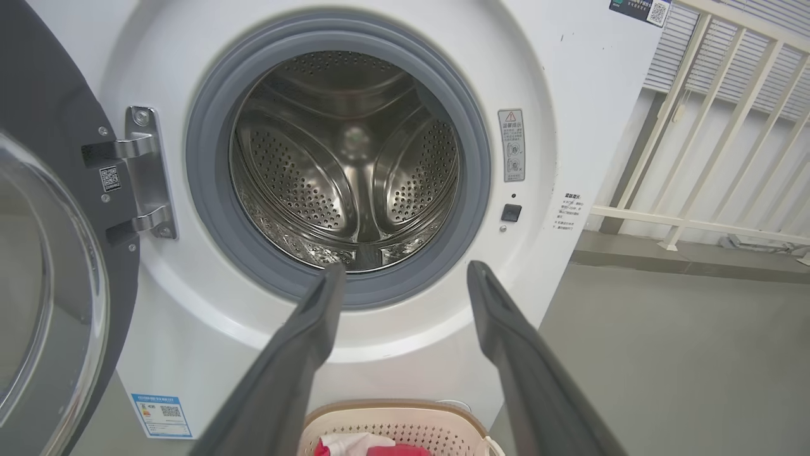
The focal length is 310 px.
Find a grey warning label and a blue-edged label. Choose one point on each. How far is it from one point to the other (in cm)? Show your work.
Grey warning label: pixel (510, 145), depth ≈ 34.5 cm
Blue-edged label: pixel (161, 414), depth ≈ 46.3 cm
Offset across the image ≈ 62.9 cm
Depth offset = 46.3 - 34.5 = 11.8 cm
Distance = sqrt(offset across the image^2 + depth offset^2) = sqrt(62.9^2 + 11.8^2) = 64.0 cm
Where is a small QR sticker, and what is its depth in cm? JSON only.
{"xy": [109, 179], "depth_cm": 26.0}
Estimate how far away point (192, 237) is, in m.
0.354
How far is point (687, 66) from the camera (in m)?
1.096
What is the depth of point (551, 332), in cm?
89.1
